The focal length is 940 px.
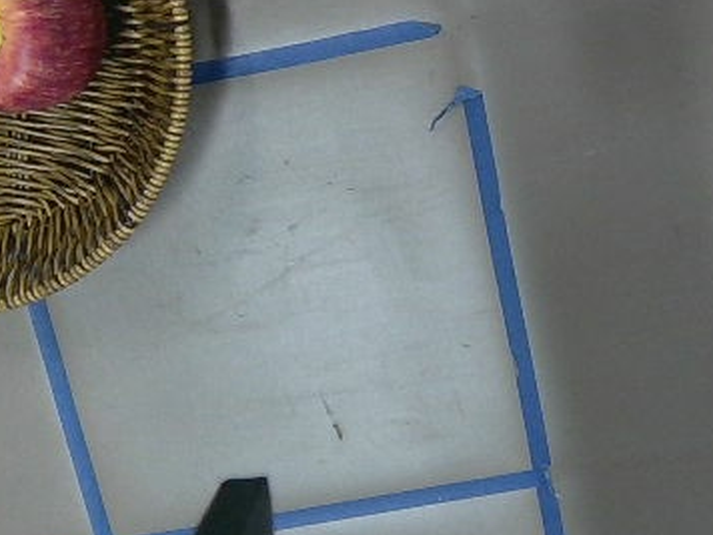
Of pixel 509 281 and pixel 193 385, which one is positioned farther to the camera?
pixel 193 385

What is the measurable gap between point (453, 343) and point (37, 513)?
24.3 cm

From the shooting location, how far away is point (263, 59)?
0.446m

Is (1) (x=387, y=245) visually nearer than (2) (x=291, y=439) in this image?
Yes

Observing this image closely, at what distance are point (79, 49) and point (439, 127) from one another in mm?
163

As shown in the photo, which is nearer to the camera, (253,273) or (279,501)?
(253,273)

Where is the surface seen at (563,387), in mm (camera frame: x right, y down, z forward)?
(106, 62, 474)

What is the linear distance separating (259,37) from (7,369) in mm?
219

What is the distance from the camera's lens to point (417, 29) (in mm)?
433

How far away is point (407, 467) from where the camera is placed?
0.497 m

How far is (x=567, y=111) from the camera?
43.4 centimetres

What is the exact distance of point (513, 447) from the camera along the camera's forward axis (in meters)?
0.486

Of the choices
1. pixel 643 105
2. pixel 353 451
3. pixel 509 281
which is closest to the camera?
pixel 643 105

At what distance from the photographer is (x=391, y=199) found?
0.458 metres

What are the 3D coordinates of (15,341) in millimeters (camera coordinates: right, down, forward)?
(-173, 37, 506)

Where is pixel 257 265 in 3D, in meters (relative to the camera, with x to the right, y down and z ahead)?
(-0.049, -0.001, 0.477)

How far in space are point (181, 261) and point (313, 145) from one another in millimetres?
90

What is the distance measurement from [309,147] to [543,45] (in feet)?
0.403

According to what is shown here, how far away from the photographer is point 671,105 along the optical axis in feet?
1.400

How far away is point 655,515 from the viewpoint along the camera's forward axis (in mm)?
487

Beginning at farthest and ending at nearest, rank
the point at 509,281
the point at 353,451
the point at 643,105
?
the point at 353,451, the point at 509,281, the point at 643,105

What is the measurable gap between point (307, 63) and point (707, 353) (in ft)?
0.805

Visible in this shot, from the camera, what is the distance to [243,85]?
45.2 cm
